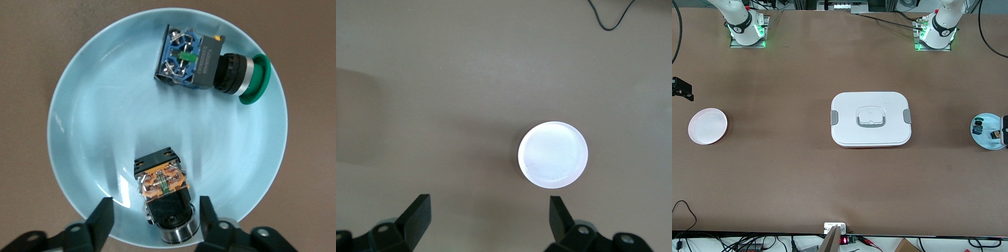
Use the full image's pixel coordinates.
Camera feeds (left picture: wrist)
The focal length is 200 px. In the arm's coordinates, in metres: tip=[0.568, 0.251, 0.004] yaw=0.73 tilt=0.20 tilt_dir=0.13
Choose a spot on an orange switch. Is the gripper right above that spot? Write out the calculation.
Orange switch: pixel (160, 181)
Going straight down, the gripper lands at: (156, 205)
Offset right in the picture ~ 0.002 m
Offset up in the picture ~ 0.025 m
Picture right, in the arm's axes = (cos(yaw), sin(yaw)) = (cos(0.73), sin(0.73)) = (0.745, 0.667)
Picture up, in the arm's axes = (-sin(yaw), cos(yaw)) = (-0.667, 0.745)
Move = offset right * picture right + offset up * picture up = 0.002 * (0.745, 0.667) + 0.025 * (-0.667, 0.745) = (-0.015, 0.020) m
New position = tip + move = (0.568, 0.251) + (-0.015, 0.020) = (0.553, 0.271) m
Distance to move = sqrt((-0.015)**2 + 0.020**2) = 0.025 m
Lined up (within 0.02 m)? 0.025 >= 0.02, so no
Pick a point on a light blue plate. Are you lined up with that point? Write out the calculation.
Light blue plate: pixel (105, 132)
Going straight down, the gripper lands at: (156, 205)
Offset right in the picture ~ -0.038 m
Offset up in the picture ~ 0.060 m
Picture right, in the arm's axes = (cos(yaw), sin(yaw)) = (cos(0.73), sin(0.73)) = (0.745, 0.667)
Picture up, in the arm's axes = (-sin(yaw), cos(yaw)) = (-0.667, 0.745)
Move = offset right * picture right + offset up * picture up = -0.038 * (0.745, 0.667) + 0.060 * (-0.667, 0.745) = (-0.068, 0.019) m
New position = tip + move = (0.568, 0.251) + (-0.068, 0.019) = (0.500, 0.270) m
Distance to move = sqrt((-0.068)**2 + 0.019**2) = 0.071 m
Lined up (within 0.02 m)? 0.071 >= 0.02, so no
